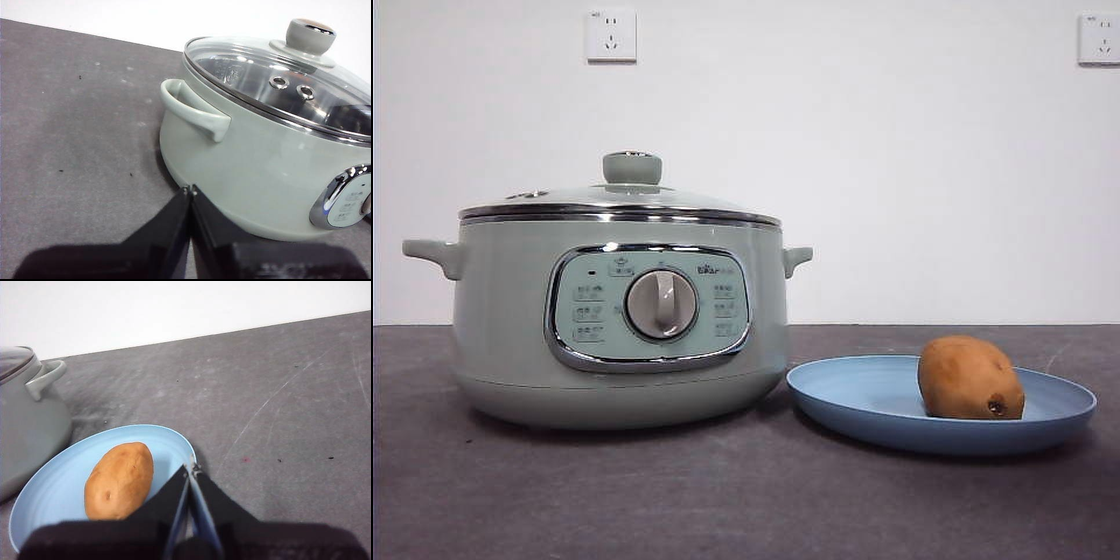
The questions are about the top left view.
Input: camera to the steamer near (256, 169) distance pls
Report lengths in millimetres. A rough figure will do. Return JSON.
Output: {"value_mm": 225}
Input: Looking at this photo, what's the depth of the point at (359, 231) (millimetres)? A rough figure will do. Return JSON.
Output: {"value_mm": 325}
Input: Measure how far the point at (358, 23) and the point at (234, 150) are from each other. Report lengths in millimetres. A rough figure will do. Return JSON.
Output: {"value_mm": 931}
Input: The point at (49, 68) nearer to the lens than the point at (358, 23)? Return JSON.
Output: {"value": true}
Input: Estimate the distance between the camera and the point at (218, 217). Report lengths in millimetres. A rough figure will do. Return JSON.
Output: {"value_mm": 95}
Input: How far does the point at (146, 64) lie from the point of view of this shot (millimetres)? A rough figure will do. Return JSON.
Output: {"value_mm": 606}
